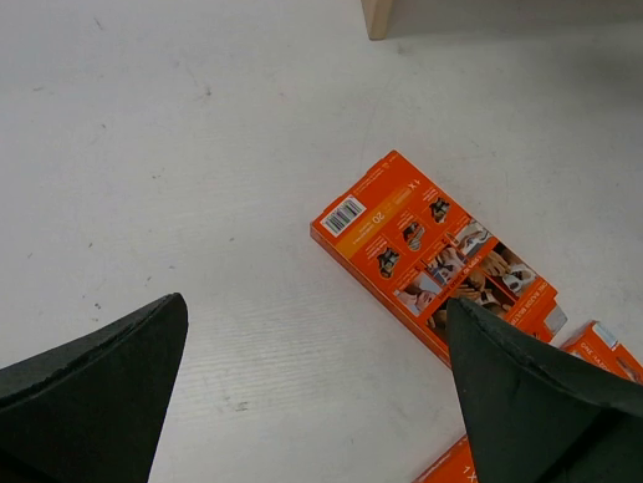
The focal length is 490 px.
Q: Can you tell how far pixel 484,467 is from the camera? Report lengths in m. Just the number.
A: 0.113
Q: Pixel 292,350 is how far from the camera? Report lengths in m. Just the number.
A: 0.370
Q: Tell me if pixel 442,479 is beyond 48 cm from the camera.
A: No
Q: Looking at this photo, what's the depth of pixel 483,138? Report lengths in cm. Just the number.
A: 44.4
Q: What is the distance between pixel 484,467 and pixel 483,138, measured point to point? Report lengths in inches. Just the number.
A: 14.9
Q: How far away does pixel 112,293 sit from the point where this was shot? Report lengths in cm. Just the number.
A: 38.0
